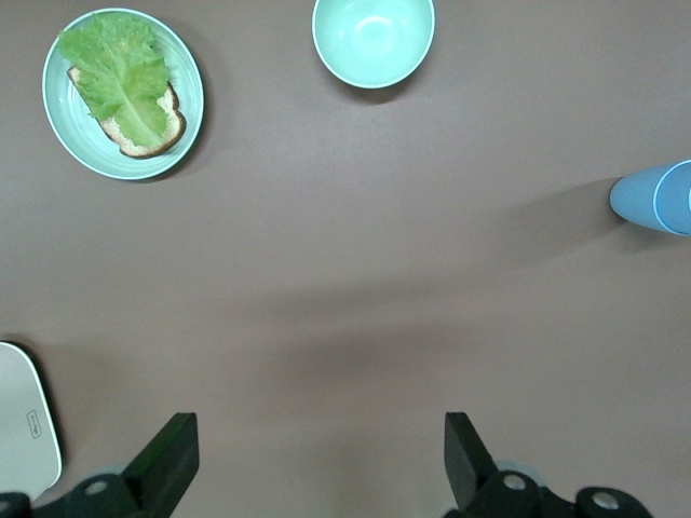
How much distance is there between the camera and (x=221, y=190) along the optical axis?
0.547 meters

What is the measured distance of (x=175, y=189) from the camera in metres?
0.549

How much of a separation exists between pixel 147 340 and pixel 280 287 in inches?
8.12

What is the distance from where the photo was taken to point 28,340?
59.2 centimetres

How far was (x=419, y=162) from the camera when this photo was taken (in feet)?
1.743

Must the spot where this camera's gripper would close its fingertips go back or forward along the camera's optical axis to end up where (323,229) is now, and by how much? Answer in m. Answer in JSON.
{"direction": "forward", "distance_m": 0.386}

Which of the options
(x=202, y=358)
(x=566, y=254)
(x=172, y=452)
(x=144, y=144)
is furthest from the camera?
(x=202, y=358)

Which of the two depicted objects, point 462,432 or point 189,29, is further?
point 189,29

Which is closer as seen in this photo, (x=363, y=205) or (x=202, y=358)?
(x=363, y=205)

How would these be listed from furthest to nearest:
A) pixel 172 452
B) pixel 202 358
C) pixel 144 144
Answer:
pixel 202 358, pixel 144 144, pixel 172 452

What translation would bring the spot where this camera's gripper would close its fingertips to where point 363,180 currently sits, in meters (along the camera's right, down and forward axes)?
(0.029, -0.169, 0.373)

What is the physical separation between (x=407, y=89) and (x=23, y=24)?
1.599 feet

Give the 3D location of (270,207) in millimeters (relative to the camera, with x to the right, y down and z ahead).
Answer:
(-103, -73, 548)

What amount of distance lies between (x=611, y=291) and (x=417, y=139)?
0.326 m

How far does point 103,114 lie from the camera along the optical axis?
1.676ft

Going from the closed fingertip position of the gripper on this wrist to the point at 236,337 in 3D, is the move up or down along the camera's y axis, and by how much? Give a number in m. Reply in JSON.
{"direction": "down", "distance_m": 0.040}

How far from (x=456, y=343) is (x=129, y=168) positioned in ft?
1.603

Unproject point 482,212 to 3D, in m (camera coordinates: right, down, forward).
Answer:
(0.171, -0.066, 0.538)

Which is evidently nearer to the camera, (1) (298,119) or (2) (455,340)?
(1) (298,119)

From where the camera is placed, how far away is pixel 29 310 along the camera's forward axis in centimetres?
58.4

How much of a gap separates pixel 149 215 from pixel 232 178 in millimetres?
124

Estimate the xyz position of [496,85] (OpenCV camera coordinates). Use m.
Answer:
(0.181, -0.219, 0.512)

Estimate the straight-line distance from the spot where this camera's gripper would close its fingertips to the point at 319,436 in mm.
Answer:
475

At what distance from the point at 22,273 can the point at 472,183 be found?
623 mm

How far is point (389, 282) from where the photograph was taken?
0.558 m

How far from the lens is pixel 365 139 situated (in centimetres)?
52.9

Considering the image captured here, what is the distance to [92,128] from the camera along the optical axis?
532 millimetres
